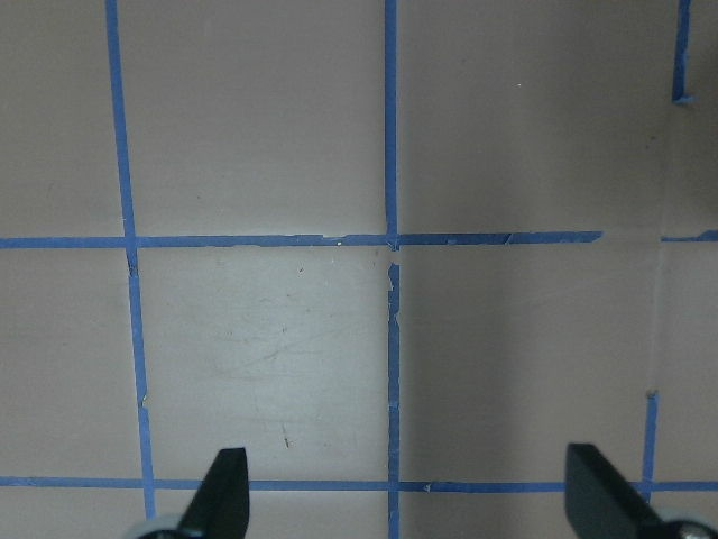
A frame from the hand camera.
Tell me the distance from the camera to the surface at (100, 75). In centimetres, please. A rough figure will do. Roughly 45 cm from the viewpoint.
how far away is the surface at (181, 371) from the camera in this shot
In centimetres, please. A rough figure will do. Maybe 49 cm.
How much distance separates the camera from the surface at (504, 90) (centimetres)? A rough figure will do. 44 cm from the camera.
